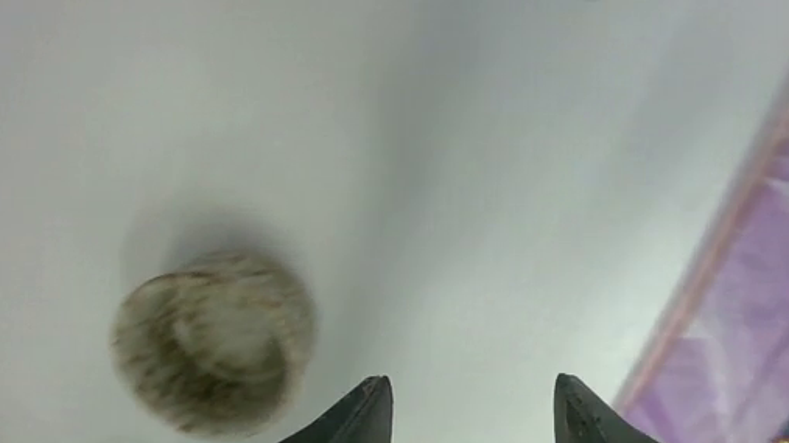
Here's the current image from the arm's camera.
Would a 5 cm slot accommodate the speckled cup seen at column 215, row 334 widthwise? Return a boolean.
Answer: false
